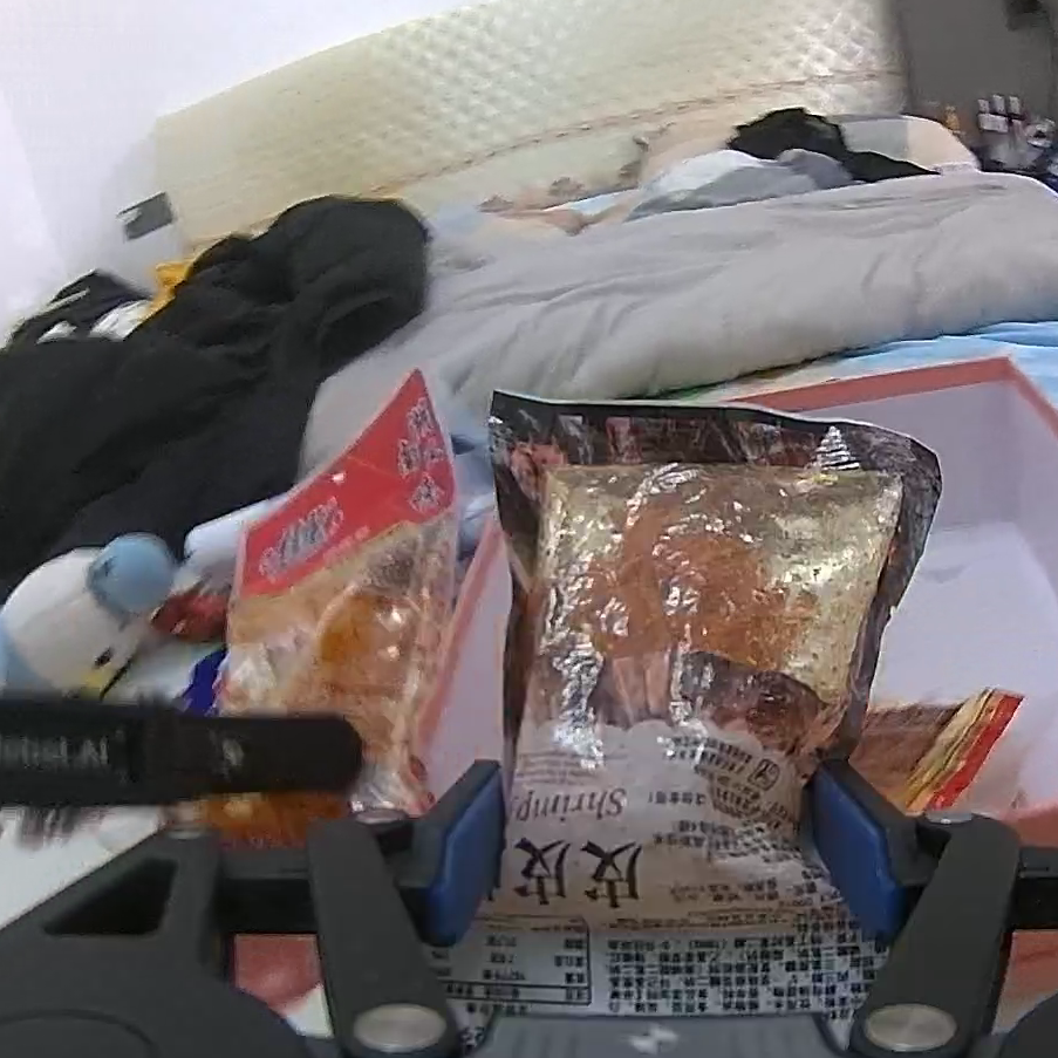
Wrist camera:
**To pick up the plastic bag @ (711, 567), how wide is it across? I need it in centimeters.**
5.7

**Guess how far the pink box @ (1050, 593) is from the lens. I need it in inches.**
18.7

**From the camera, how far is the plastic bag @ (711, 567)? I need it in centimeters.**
14.0

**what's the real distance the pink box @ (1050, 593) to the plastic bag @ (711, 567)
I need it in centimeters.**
40.1

